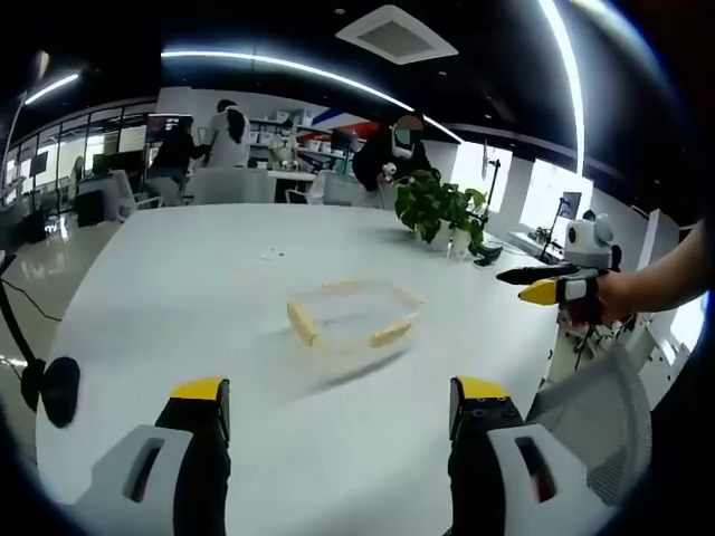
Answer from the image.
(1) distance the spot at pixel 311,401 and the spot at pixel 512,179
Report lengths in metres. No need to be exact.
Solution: 6.1
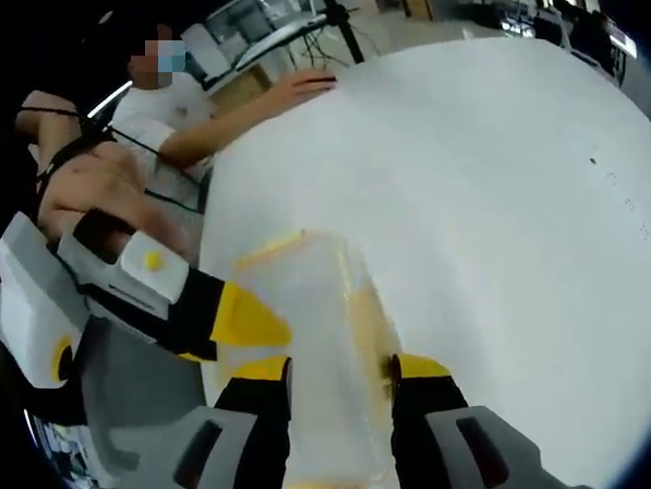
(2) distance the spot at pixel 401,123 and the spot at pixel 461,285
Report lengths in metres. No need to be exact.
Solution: 0.2
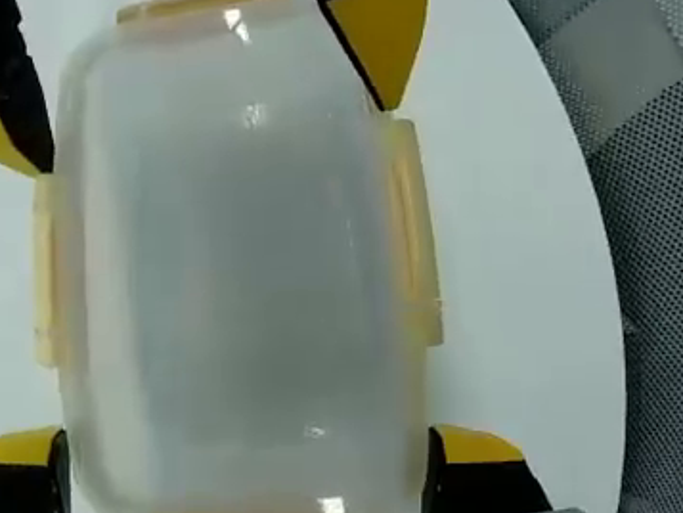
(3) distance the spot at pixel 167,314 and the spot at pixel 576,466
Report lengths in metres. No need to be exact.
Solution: 0.2
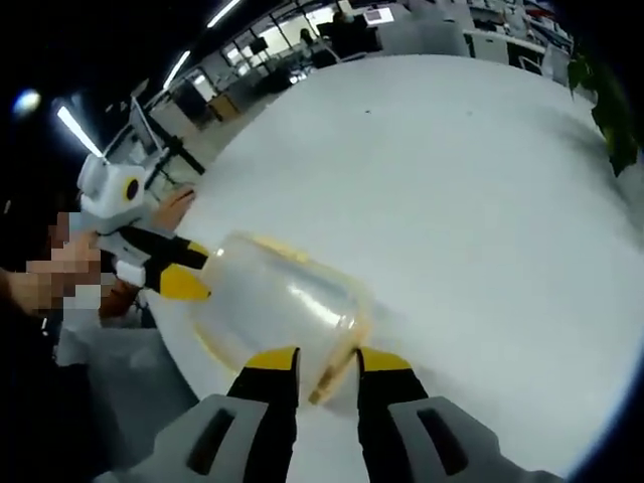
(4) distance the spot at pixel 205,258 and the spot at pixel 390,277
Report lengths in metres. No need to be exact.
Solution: 0.2
